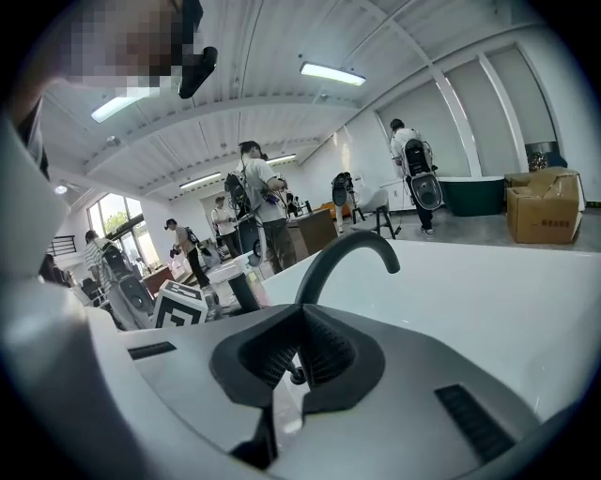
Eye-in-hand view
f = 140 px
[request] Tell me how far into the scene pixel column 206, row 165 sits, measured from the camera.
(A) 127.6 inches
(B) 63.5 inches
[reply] (A) 127.6 inches
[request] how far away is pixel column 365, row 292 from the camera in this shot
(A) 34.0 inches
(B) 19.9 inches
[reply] (A) 34.0 inches
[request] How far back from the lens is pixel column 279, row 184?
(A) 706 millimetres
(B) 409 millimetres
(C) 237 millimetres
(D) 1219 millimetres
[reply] (D) 1219 millimetres
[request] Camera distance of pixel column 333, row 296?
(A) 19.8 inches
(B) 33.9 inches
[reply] (B) 33.9 inches
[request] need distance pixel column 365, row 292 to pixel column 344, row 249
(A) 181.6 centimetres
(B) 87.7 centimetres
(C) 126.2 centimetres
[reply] (B) 87.7 centimetres
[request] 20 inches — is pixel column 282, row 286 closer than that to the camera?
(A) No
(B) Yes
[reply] (A) No
